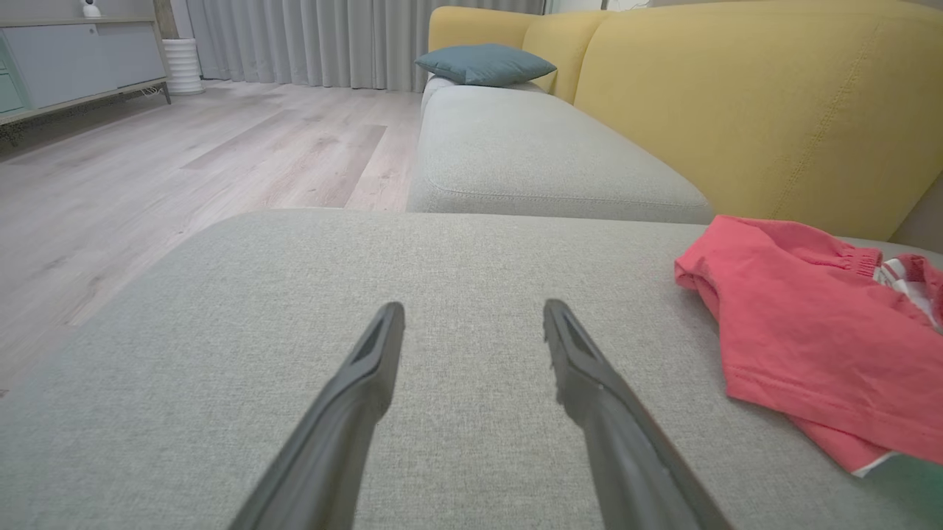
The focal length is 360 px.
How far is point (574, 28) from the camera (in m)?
1.50
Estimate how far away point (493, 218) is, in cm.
43.5
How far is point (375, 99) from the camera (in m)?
2.90
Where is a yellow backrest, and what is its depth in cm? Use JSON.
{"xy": [777, 94], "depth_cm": 57.3}
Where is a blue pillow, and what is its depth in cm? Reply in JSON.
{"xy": [489, 65], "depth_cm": 149.3}
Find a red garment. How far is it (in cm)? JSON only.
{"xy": [829, 341], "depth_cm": 19.9}
